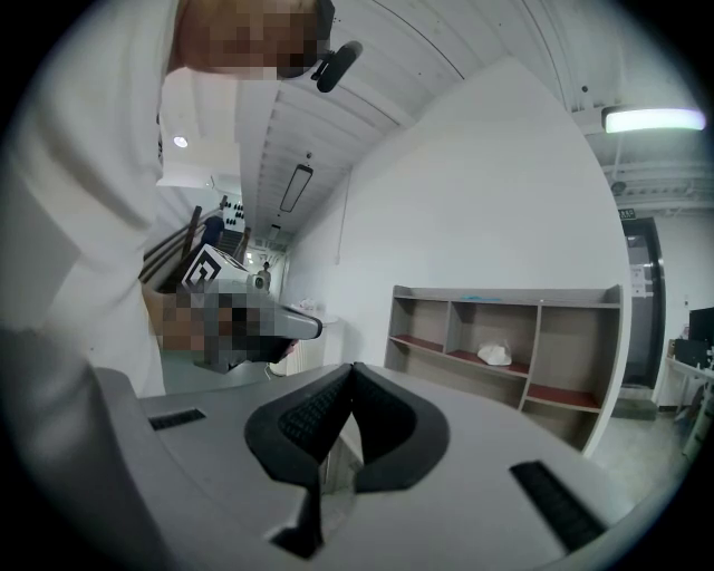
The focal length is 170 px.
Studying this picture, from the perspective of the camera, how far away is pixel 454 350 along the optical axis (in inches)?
24.08

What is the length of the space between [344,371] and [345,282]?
1.47m

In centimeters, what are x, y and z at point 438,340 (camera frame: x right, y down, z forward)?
(38.3, 26.4, 71.4)

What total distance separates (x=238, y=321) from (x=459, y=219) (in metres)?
0.91

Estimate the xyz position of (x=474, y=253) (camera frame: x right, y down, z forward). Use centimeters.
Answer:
(51.6, -13.1, 64.2)

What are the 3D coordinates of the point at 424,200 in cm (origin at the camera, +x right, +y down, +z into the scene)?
(40.6, -49.8, 90.4)

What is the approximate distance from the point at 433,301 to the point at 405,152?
114.2 centimetres

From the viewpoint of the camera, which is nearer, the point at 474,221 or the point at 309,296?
the point at 474,221

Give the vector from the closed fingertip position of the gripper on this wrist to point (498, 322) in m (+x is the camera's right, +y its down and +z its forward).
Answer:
(0.549, 0.097, 0.418)

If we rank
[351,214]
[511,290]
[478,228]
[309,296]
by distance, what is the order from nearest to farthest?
[511,290], [478,228], [351,214], [309,296]

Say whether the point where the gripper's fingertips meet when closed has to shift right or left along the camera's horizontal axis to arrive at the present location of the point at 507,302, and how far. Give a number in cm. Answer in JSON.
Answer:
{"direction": "right", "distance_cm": 47.6}

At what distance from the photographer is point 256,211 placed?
9.200 ft

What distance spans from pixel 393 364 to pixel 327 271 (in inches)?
53.52

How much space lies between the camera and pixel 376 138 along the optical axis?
1411 millimetres

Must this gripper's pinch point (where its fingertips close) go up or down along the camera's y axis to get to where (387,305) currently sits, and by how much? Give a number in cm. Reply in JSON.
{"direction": "down", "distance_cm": 8.3}

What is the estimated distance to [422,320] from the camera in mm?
812

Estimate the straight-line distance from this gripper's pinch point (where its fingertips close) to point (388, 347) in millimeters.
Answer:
790

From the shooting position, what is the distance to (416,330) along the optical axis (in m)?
0.83

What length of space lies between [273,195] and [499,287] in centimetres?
314.3

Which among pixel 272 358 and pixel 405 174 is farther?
pixel 405 174

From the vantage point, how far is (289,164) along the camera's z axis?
1808 mm

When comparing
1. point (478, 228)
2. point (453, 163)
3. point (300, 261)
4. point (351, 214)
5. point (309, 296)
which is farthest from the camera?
point (300, 261)

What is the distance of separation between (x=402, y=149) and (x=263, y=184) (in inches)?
84.41

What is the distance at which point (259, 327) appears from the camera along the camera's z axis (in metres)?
0.17

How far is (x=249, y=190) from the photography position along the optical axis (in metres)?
2.05

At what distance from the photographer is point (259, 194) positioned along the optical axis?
2461 millimetres
